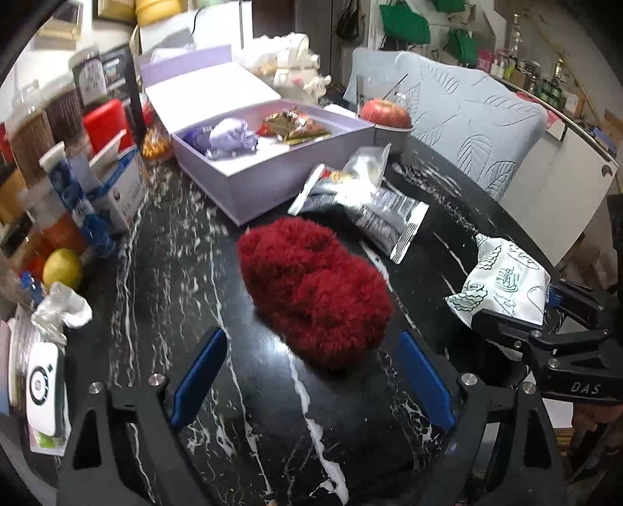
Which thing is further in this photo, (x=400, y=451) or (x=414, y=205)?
(x=414, y=205)

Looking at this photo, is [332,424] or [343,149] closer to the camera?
[332,424]

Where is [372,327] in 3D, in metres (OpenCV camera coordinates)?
(0.035, 0.035, 0.126)

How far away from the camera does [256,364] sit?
14.8 centimetres

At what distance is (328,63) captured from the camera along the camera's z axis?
2304 mm

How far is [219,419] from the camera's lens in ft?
0.402

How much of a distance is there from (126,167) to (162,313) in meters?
0.209

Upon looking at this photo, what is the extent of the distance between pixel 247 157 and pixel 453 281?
1.028ft

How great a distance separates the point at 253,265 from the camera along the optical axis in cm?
13.6

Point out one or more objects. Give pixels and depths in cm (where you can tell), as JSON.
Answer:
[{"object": "clear zip bag", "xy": [370, 164]}, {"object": "lemon", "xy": [62, 268]}, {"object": "wrapped snack", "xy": [295, 124], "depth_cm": 31.1}, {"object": "open lilac box", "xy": [269, 182], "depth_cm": 22.5}, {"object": "silver snack bag", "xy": [370, 210], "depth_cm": 19.9}]

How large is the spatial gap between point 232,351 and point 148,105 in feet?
1.717

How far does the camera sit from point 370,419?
0.125 meters

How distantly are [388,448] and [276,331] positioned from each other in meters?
0.114

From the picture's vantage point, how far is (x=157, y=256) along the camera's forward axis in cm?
20.8

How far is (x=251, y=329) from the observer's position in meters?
0.165

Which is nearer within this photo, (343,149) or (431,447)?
(431,447)

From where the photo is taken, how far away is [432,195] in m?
0.275

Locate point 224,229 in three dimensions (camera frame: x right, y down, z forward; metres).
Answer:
(-0.087, -0.035, 0.230)
